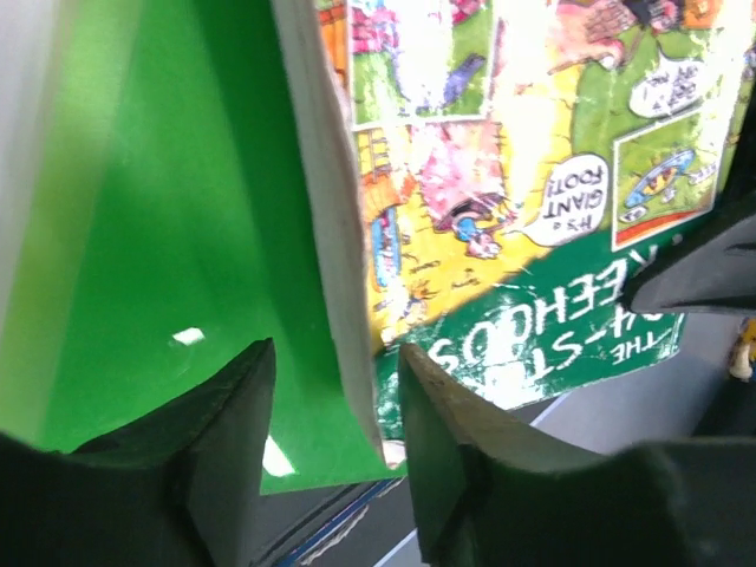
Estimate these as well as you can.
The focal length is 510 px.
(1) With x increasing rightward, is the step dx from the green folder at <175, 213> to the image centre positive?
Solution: yes
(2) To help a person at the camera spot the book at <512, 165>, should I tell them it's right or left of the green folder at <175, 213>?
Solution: right
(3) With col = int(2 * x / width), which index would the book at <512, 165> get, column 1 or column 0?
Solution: column 1
